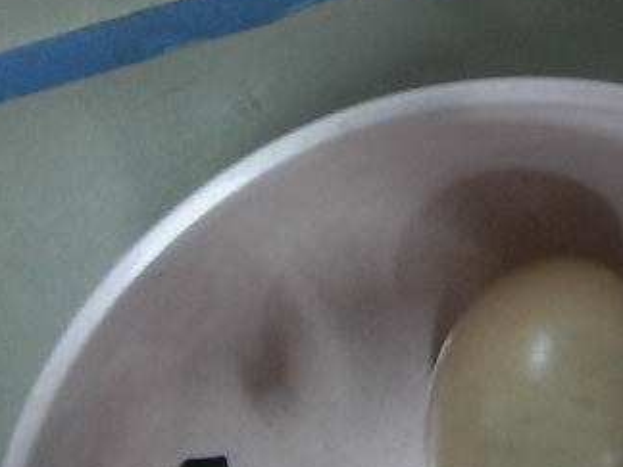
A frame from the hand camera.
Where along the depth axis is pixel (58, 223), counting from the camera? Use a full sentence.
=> Seen from the camera, pixel (58, 223) lies at a depth of 0.196 m.
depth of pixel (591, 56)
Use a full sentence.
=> The estimated depth of pixel (591, 56) from the camera is 0.182 m.
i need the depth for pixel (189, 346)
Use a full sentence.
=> Pixel (189, 346) sits 0.173 m from the camera.
